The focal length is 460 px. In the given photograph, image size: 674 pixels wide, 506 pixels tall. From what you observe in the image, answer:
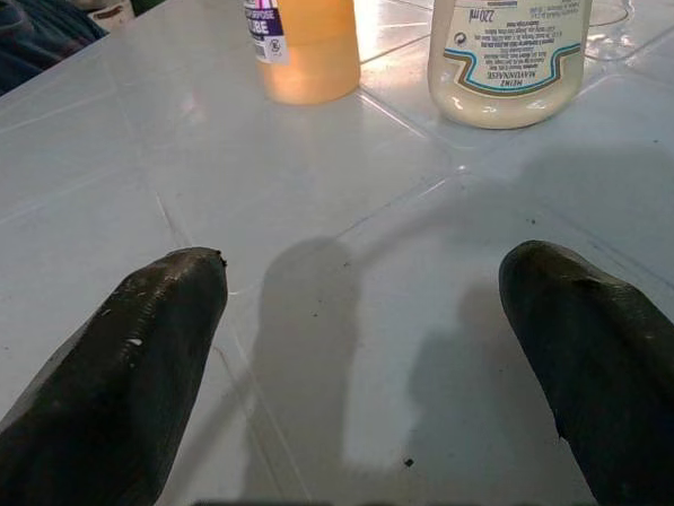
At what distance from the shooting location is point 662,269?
121 mm

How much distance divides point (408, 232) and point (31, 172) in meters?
0.19

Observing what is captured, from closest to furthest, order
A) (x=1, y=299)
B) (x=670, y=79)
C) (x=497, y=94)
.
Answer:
(x=1, y=299), (x=497, y=94), (x=670, y=79)

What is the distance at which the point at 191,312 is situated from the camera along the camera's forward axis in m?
0.09

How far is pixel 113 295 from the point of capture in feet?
0.24

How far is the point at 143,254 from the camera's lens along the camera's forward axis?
0.522 ft

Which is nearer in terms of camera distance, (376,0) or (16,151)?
(16,151)

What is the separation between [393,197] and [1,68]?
46.3 cm

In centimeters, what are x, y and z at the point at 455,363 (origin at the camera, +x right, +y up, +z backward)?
(2.9, -2.7, -11.0)

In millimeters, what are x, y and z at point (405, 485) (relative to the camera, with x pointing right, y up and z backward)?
(14, -47, -93)

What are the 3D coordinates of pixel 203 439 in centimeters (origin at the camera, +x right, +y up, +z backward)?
(-3.1, -4.3, -10.6)

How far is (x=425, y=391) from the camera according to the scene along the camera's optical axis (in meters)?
0.11

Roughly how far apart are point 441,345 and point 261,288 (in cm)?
5.6

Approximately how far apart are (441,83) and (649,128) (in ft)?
0.26

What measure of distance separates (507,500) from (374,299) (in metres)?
0.06

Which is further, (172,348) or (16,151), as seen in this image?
(16,151)

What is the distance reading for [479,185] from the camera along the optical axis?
160mm

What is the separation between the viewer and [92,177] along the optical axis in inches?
8.26

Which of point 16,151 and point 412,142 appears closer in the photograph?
point 412,142

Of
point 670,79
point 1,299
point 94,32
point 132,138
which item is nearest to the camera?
point 1,299

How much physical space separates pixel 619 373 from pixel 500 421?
0.04 metres

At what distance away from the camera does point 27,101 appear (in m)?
0.31

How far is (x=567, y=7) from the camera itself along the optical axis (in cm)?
15.4
